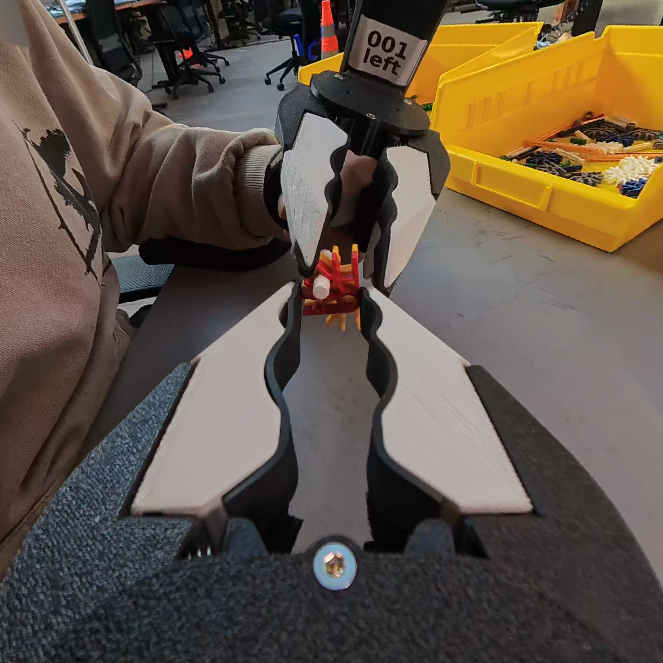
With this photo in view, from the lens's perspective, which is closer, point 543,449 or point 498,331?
point 543,449

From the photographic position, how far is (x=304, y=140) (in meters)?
0.176

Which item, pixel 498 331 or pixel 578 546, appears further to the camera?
pixel 498 331

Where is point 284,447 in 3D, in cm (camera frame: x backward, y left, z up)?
(-7.4, 0.9, -2.3)

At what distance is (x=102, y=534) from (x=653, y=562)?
0.703 feet

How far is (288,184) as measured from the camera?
161 mm

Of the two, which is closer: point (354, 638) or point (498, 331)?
point (354, 638)

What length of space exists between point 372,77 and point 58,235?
0.216 metres

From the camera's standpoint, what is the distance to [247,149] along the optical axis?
32.1cm

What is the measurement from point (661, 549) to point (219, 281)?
34.5cm

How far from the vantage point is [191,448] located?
7.4cm

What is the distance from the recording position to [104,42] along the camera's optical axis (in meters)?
2.798

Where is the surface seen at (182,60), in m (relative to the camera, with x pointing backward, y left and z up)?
(-4.225, 1.702, 3.098)

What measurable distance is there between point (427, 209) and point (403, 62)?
0.107 meters

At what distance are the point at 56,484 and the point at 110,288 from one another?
5.66 inches

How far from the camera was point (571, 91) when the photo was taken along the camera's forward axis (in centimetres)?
45.6

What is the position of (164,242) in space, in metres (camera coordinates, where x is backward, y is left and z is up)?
(-0.380, 0.170, 0.092)

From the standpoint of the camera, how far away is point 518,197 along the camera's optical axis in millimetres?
332

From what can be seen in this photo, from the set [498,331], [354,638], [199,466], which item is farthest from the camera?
[498,331]

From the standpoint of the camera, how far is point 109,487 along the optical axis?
0.067m

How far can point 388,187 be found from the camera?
0.628 feet

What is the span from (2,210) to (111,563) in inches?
8.73

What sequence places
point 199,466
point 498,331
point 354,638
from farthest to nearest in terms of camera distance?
1. point 498,331
2. point 199,466
3. point 354,638
